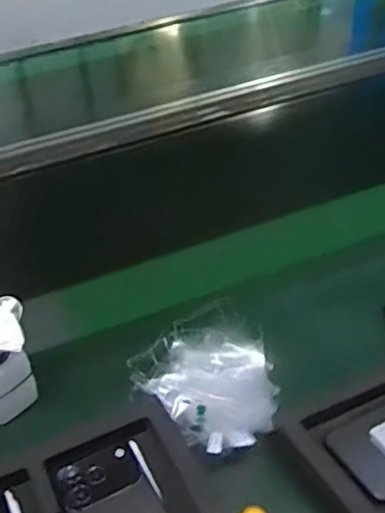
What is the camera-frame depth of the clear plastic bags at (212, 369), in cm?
61.4
